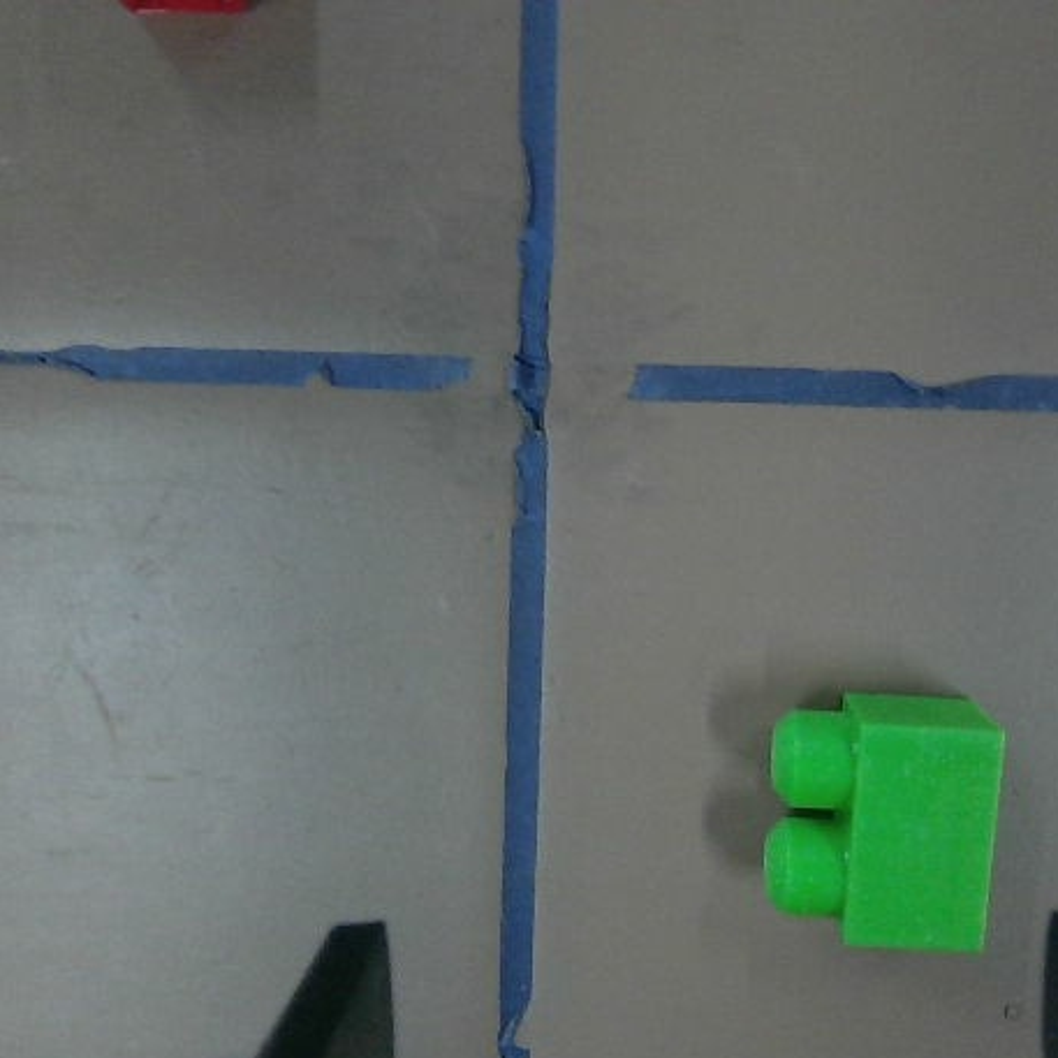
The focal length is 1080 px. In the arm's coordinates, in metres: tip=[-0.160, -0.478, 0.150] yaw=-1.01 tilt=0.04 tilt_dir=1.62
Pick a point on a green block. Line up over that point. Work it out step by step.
Green block: at (892, 776)
Spot straight below the gripper: (695, 705)
Offset right in the picture ≈ 0.050 m
Offset up in the picture ≈ -0.013 m
Picture right, in the arm's axes = (cos(yaw), sin(yaw)) = (cos(-1.01), sin(-1.01)) = (0.532, -0.847)
Picture up, in the arm's axes = (-sin(yaw), cos(yaw)) = (0.847, 0.532)
Move = offset right · picture right + offset up · picture up = 0.050 · (0.532, -0.847) + (-0.013) · (0.847, 0.532) = (0.016, -0.049) m
Target = tip + move = (-0.160, -0.478) + (0.016, -0.049) = (-0.144, -0.527) m
Distance to move = √(0.016² + (-0.049)²) = 0.052 m
Lined up before the move (within 0.02 m)? 0.052 ≥ 0.02, so no
